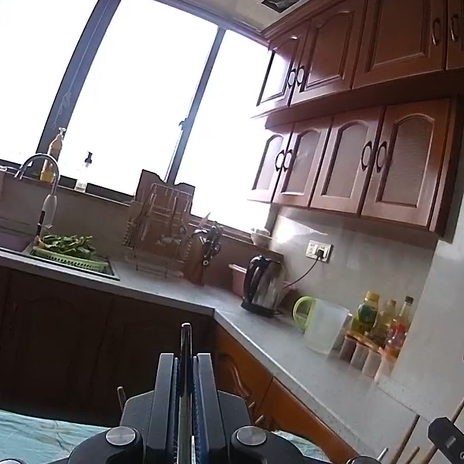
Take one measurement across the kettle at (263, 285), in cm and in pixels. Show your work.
True size ≈ 17.0 cm
Endpoints: (243, 279), (282, 291)
Size in pixels = sqrt((282 - 243)^2 + (291 - 279)^2) = 41 px
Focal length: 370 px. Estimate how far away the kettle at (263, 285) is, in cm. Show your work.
Distance from the camera = focal length * true size / size in pixels = 370 * 17.0 / 41 = 153.4 cm
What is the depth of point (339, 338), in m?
1.200
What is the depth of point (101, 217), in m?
1.662
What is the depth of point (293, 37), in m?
1.593
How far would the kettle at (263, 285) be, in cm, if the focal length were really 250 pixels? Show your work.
Distance from the camera = focal length * true size / size in pixels = 250 * 17.0 / 41 = 103.7 cm
